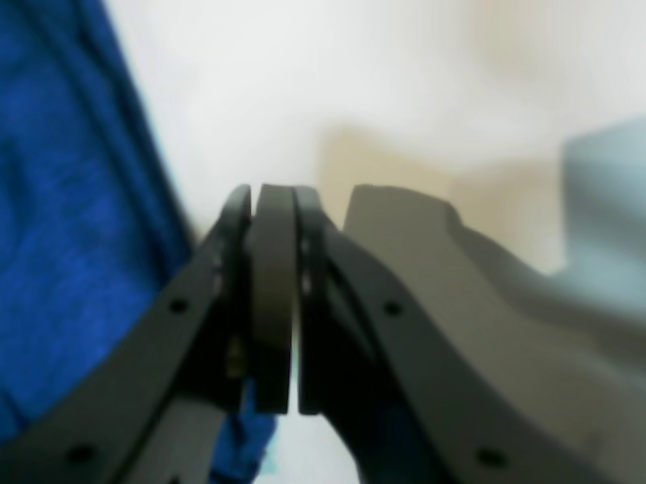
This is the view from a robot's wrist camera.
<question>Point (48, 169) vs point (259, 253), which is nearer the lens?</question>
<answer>point (259, 253)</answer>
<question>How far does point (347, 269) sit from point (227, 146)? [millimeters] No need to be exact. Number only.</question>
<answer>96</answer>
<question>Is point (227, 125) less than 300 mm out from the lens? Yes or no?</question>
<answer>yes</answer>
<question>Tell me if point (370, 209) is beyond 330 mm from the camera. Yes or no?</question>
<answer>no</answer>
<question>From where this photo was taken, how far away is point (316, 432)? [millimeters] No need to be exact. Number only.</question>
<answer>198</answer>
